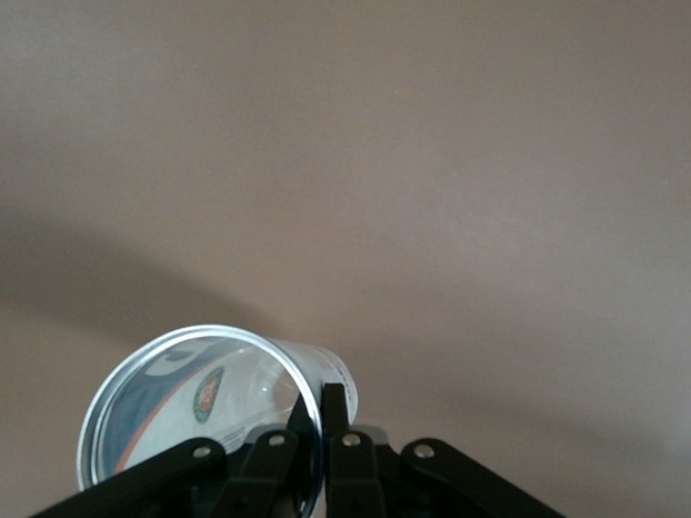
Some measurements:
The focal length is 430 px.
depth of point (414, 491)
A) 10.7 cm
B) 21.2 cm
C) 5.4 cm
A)
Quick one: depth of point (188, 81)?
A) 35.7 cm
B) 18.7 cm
A)
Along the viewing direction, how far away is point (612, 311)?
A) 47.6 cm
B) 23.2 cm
A)
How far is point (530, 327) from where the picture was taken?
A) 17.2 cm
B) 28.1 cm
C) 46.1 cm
C)
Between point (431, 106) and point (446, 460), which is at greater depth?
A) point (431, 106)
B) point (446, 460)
A)
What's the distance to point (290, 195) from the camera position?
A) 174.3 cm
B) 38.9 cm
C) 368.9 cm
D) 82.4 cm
B)
